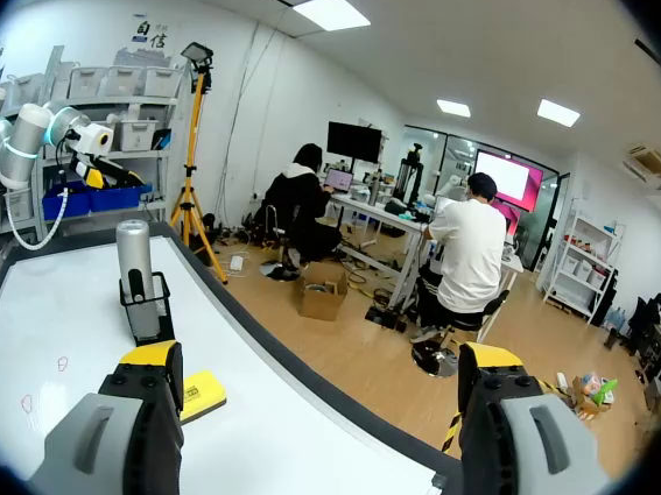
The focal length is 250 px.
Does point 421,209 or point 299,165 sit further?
point 421,209

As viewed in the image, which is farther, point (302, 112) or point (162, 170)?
point (302, 112)

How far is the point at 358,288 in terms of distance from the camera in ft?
7.382

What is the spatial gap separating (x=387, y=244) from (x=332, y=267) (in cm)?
197.2

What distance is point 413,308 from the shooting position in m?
1.960

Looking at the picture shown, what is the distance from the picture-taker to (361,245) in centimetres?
330.9

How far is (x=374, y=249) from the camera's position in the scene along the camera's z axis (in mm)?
3399

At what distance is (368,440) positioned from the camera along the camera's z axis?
0.245 m

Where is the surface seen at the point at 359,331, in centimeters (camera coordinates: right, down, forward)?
(21.0, 59.8, 167.8)

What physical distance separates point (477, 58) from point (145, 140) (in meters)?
3.496

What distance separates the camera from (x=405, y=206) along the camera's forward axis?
190.0 cm

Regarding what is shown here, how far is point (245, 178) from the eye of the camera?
2.747 meters

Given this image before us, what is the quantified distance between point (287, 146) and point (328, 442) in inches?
129.78

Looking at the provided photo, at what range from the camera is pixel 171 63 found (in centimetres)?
141.2

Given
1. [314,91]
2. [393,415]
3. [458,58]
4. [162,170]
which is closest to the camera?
[393,415]

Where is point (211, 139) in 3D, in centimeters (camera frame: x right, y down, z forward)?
(-125.7, -114.9, 221.2)

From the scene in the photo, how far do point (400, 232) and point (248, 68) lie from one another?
3.569 m

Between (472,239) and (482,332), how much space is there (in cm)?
108.6

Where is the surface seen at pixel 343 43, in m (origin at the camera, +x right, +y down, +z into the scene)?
(0.211, -2.809, 2.532)

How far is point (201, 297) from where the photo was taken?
0.444 meters

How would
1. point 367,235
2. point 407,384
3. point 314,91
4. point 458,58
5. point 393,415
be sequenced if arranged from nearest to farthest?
point 393,415, point 407,384, point 458,58, point 314,91, point 367,235

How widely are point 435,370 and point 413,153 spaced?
3619mm

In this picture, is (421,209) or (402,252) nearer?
(421,209)
